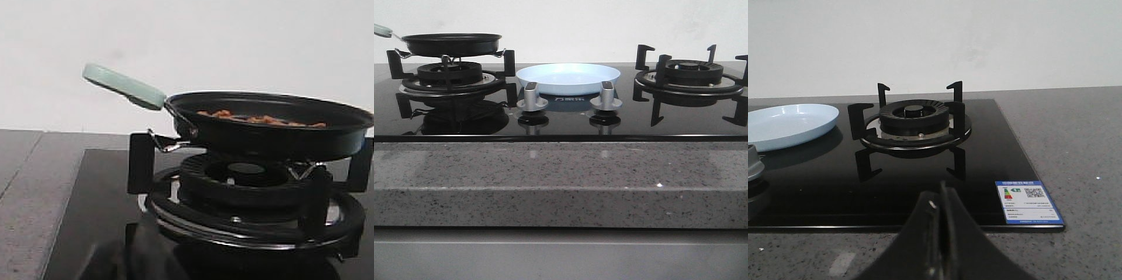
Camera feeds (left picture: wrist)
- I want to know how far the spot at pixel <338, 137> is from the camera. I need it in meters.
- 0.412 m.
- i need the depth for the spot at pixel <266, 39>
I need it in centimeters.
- Somewhere near 73.4 cm.
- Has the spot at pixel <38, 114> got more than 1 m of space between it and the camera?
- No.
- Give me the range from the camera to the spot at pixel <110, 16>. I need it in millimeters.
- About 709 mm from the camera.
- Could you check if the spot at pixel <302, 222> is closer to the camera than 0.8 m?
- Yes.
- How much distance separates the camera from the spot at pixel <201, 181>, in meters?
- I'd estimate 0.447 m.
